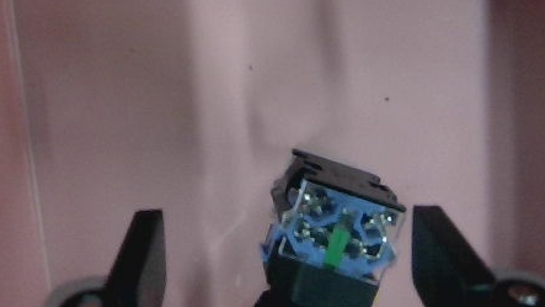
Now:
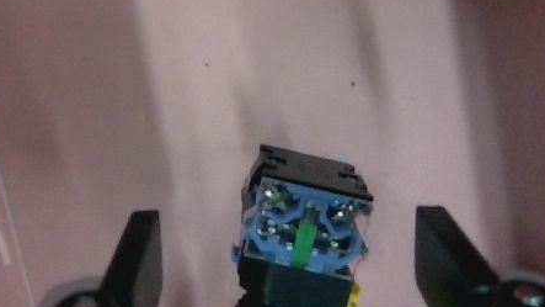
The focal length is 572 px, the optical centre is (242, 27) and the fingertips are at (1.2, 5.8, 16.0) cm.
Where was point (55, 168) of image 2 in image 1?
[91, 154]
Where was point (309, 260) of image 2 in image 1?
[339, 264]
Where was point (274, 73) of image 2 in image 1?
[314, 82]
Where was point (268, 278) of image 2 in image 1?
[299, 277]
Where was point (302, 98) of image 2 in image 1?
[337, 108]
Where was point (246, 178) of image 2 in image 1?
[279, 180]
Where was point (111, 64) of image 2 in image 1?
[157, 59]
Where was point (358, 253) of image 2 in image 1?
[386, 260]
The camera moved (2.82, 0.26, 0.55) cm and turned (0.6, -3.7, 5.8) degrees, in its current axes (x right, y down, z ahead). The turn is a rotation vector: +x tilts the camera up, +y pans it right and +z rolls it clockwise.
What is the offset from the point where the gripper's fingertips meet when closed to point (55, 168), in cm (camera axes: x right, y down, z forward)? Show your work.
Same point in image 1: (91, 154)
Lens distortion: small
With the camera's turn undone = (91, 154) rotated by (-0.6, 3.7, -5.8) degrees = (143, 171)
Parallax in x = 143 − 55 = 88 px
Pixels from centre = 143 − 242 = -99 px
Depth = (focal length × move right − pixels from centre × move ahead) / parallax = (572 × 2.82 − (-99) × 0.55) / 88 = (1613.04 − (-54.45)) / 88 = 1667.49 / 88 = 18.9 cm
Right of the camera = (x − centre x) × depth / focal length = (55 − 242) × 18.9 / 572 = -6.2 cm
Down from the camera = (y − centre y) × depth / focal length = (168 − 27) × 18.9 / 572 = 4.7 cm
From the fingertips = (right, down, depth) − fingertips = (-6.2, 4.7, 18.9) − (1.2, 5.8, 16.0) = (-7.4, -1.1, 2.9) cm
Would closing now pinch that exact spot? no
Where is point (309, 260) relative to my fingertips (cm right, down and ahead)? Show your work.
Same point in image 1: (339, 264)
Lens distortion: small
With the camera's turn undone = (339, 264) rotated by (-0.6, 3.7, -5.8) degrees = (402, 261)
Parallax in x = 402 − 309 = 93 px
Pixels from centre = 402 − 242 = 160 px
Depth = (focal length × move right − pixels from centre × move ahead) / parallax = (572 × 2.82 − 160 × 0.55) / 93 = (1613.04 − 88) / 93 = 1525.04 / 93 = 16.4 cm
Right of the camera = (x − centre x) × depth / focal length = (309 − 242) × 16.4 / 572 = 1.9 cm
Down from the camera = (y − centre y) × depth / focal length = (260 − 27) × 16.4 / 572 = 6.7 cm
From the fingertips = (right, down, depth) − fingertips = (1.9, 6.7, 16.4) − (1.2, 5.8, 16.0) = (0.7, 0.9, 0.4) cm
Would closing now pinch that exact spot? yes
